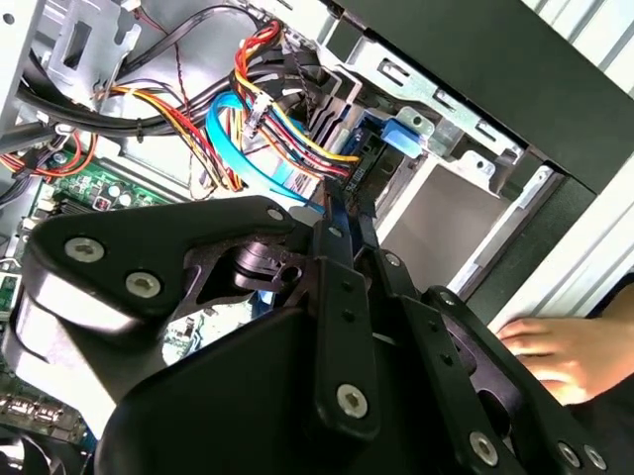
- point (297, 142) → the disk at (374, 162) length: 3.5 centimeters
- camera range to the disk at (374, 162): 17.3 centimeters
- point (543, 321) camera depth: 39.5 centimeters
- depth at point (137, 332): 6.7 centimeters
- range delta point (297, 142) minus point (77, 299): 10.1 centimeters
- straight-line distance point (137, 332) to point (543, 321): 42.6 centimeters
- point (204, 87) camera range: 28.9 centimeters
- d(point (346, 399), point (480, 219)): 17.5 centimeters
